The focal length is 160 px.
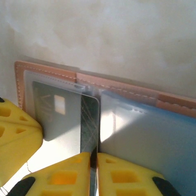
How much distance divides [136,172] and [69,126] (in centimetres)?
4.7

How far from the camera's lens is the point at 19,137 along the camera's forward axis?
9.6 cm

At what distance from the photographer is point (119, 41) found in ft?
0.23

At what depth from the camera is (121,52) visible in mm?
70

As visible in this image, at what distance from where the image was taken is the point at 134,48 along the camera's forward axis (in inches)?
2.59

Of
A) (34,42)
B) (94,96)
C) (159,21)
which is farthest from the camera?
(34,42)

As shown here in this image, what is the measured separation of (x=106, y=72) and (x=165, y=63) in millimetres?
27

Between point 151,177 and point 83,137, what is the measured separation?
0.04 metres

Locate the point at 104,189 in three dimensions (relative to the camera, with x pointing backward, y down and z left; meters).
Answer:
(-0.056, 0.032, -0.002)

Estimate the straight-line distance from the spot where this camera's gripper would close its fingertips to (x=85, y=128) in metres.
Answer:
0.02

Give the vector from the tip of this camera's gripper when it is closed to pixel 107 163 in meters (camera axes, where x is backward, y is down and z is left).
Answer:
(0.017, -0.005, -0.007)

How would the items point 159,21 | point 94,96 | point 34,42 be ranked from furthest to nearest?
point 34,42
point 94,96
point 159,21

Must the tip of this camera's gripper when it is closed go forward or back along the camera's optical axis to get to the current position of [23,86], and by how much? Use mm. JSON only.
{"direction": "forward", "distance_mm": 26}

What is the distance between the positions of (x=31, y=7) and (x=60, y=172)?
0.09 m

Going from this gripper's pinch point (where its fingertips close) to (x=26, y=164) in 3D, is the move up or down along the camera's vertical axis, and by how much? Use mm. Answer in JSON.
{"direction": "down", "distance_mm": 32}

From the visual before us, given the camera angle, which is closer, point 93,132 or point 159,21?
point 159,21

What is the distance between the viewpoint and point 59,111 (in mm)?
100

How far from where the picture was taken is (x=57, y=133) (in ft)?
0.35

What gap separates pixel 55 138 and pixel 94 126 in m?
0.04

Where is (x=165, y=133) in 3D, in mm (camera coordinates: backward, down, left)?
(-63, 14, -26)

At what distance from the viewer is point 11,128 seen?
9.8 cm

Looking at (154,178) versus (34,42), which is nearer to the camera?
(154,178)

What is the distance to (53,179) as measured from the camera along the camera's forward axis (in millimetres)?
65

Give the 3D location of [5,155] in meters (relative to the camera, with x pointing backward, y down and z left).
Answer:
(-0.090, 0.033, 0.053)

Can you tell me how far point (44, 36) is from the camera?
9.5 cm

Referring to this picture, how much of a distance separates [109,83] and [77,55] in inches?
0.94

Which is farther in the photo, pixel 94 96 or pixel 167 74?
pixel 94 96
